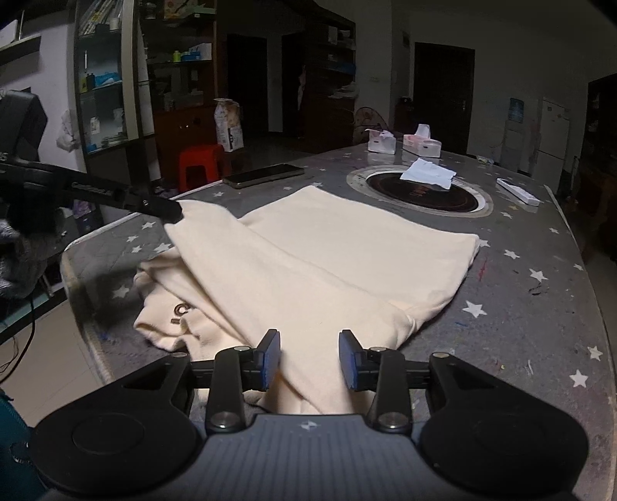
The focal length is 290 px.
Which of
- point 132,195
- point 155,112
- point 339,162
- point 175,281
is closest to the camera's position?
point 132,195

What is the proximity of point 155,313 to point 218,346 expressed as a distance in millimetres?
69

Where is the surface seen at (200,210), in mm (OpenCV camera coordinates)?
(-99, -52, 248)

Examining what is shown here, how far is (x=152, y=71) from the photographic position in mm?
1585

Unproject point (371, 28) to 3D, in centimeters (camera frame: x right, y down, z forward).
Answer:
(95.6, -357.6, 311.2)

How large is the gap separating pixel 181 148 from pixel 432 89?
4.127 m

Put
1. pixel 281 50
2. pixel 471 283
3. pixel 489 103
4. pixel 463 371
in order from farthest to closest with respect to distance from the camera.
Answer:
pixel 281 50, pixel 489 103, pixel 471 283, pixel 463 371

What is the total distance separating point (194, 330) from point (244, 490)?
16.9cm

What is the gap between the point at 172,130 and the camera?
185.2cm

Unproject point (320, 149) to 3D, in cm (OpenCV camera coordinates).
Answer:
(17.3, -168.9, 389.2)

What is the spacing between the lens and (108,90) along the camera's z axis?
1.131 m

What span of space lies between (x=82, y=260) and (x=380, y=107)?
4.419 meters

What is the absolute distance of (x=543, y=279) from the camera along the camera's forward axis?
275 mm

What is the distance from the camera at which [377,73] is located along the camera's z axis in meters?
3.488

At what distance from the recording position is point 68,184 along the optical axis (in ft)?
0.442

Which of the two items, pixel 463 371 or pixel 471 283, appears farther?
pixel 471 283

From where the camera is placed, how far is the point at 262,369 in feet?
0.302

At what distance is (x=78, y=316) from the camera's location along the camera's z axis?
22.3 cm

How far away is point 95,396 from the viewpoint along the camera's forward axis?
0.172ft

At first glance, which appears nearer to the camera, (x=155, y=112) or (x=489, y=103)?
(x=155, y=112)

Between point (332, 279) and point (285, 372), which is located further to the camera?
point (332, 279)

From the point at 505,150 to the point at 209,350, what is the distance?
16.557 ft

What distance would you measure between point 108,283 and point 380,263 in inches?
11.93
